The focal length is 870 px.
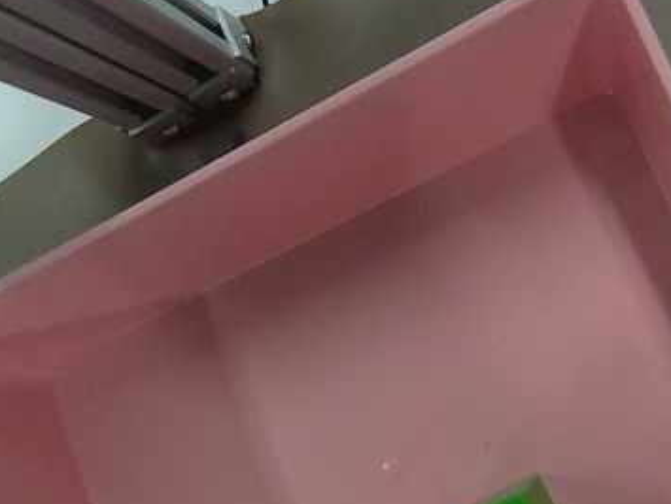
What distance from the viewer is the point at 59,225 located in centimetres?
45.2

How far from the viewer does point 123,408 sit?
42.7 centimetres

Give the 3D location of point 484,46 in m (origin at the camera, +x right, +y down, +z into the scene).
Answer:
(0.049, -0.067, 0.285)

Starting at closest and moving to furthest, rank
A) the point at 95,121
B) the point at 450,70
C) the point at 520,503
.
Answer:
the point at 450,70
the point at 520,503
the point at 95,121

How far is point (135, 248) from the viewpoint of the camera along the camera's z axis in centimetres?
34.1

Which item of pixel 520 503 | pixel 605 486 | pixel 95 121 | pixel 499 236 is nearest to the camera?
pixel 520 503

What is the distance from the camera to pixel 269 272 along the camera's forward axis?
0.405m

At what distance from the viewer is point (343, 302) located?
390 mm

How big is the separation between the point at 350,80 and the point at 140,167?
113 millimetres

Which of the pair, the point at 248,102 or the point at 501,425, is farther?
the point at 248,102

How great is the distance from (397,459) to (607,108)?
0.566 ft

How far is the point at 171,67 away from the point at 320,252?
100mm

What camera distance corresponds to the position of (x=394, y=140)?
331mm

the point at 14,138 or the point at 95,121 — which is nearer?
the point at 95,121

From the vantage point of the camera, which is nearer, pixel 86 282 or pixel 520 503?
pixel 520 503

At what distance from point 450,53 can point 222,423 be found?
0.209 meters

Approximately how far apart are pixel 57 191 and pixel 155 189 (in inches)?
2.21

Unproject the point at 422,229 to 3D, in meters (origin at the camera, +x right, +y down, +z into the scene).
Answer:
(0.038, -0.010, 0.380)

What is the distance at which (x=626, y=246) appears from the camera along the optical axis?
1.135 ft

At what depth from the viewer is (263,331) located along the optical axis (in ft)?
1.322

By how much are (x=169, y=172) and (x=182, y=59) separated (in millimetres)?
67

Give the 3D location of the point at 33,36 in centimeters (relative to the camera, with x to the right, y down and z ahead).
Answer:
(-10.4, -7.5, 32.0)

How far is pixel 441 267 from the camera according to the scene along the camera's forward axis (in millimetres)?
374
